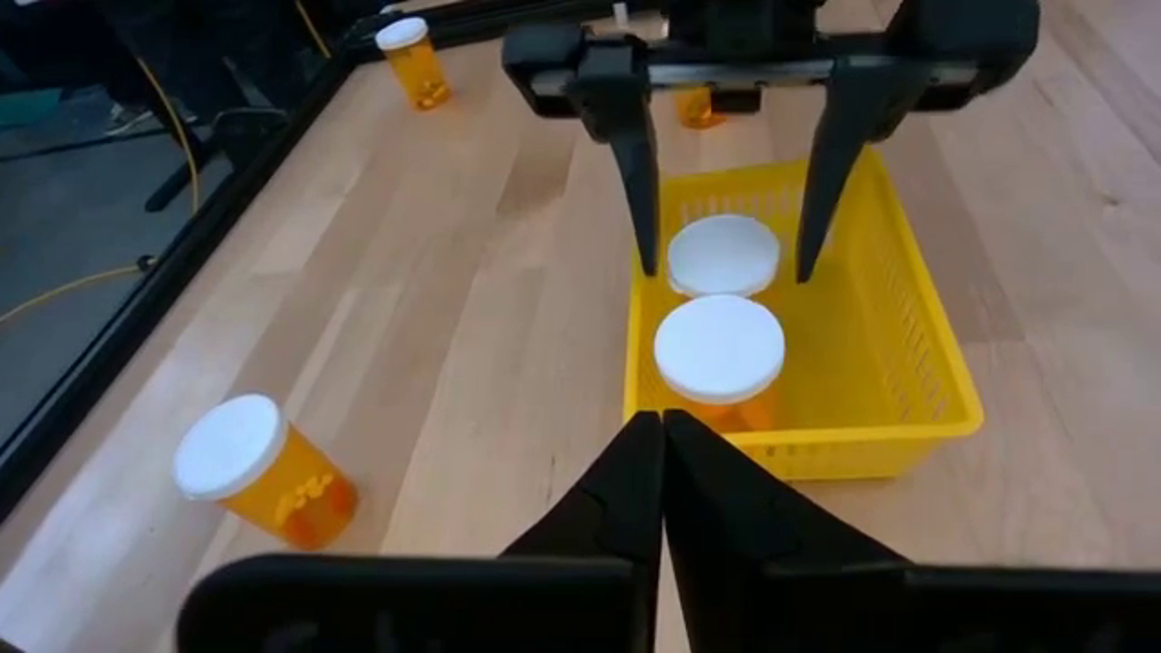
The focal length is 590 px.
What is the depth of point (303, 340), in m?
0.357
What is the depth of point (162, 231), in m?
2.237
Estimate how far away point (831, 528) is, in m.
0.063
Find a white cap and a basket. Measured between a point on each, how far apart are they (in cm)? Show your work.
White cap: pixel (719, 343), depth ≈ 20.5 cm
Basket: pixel (873, 390), depth ≈ 25.1 cm
Gap across the image ≈ 7.9 cm
Depth gap = 25.1 - 20.5 = 4.6 cm
Total distance = sqrt(gap across the image^2 + depth gap^2) = sqrt(7.9^2 + 4.6^2) = 9.1 cm
